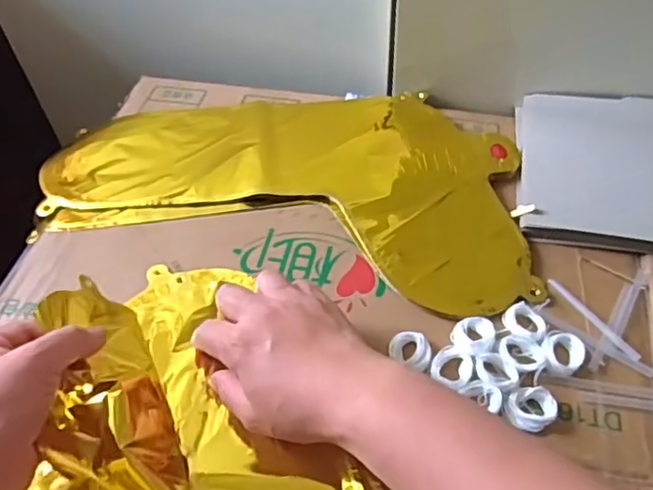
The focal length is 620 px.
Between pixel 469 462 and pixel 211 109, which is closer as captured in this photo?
pixel 469 462

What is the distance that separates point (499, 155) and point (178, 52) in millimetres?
409

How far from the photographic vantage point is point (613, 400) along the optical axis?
0.393 meters

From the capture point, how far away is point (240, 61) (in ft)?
2.341

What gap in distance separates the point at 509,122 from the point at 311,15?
0.770ft

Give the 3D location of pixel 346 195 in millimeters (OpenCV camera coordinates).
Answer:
(16, -41, 507)

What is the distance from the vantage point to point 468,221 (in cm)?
47.4

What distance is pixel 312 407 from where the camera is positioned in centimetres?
32.1

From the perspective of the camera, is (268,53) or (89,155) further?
(268,53)

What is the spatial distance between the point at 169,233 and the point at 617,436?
35.4cm

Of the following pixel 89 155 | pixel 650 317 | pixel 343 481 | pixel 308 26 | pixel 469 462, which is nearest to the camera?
pixel 469 462

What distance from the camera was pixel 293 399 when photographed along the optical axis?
12.88 inches

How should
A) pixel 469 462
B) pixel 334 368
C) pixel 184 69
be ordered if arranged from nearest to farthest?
pixel 469 462 → pixel 334 368 → pixel 184 69

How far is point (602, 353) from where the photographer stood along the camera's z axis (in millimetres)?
414

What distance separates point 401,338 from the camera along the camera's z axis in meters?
0.419

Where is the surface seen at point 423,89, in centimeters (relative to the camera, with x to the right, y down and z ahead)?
(9.5, -15.2, 60.2)

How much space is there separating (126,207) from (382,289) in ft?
0.749

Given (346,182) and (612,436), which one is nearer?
(612,436)

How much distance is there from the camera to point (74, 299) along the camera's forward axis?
389 mm

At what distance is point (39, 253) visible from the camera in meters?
0.493

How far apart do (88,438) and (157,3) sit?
20.61 inches

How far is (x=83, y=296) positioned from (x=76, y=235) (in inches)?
4.76

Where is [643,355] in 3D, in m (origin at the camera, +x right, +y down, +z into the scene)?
(0.212, 0.074, 0.412)
